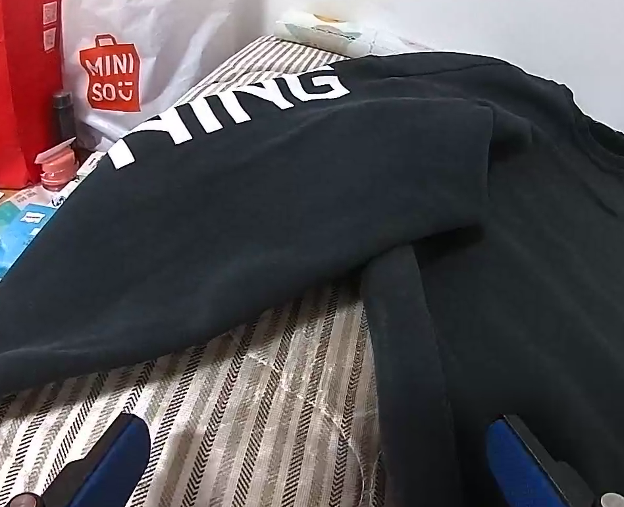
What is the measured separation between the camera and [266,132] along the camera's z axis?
26.3 centimetres

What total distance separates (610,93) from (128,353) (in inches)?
24.43

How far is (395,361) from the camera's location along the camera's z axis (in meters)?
0.129

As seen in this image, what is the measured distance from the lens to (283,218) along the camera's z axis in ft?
0.606

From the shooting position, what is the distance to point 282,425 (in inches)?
5.38

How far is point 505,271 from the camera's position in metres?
0.213

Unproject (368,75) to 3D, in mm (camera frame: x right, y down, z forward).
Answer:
(53, -175, 367)

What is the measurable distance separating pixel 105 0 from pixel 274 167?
0.326 m

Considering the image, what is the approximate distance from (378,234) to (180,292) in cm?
8.3

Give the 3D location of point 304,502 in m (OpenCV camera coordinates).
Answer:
(-0.003, 0.083, 0.117)

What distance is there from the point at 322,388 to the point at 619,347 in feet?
0.627

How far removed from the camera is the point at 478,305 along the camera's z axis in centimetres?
18.9

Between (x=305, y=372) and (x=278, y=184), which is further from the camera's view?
(x=278, y=184)

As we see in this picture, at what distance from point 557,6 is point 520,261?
403mm

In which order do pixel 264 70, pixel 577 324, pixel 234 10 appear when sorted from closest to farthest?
pixel 577 324 → pixel 264 70 → pixel 234 10

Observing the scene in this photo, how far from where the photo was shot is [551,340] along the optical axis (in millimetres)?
184

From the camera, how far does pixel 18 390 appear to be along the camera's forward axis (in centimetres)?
10.9

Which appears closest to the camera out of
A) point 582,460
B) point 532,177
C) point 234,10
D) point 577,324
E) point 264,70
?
point 582,460

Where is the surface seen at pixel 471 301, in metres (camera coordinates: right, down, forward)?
(0.079, 0.023, 0.190)

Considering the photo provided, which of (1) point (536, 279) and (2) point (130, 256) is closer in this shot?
(2) point (130, 256)

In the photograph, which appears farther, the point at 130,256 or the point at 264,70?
the point at 264,70

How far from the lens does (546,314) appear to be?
7.75 inches

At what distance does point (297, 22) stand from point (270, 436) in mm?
449
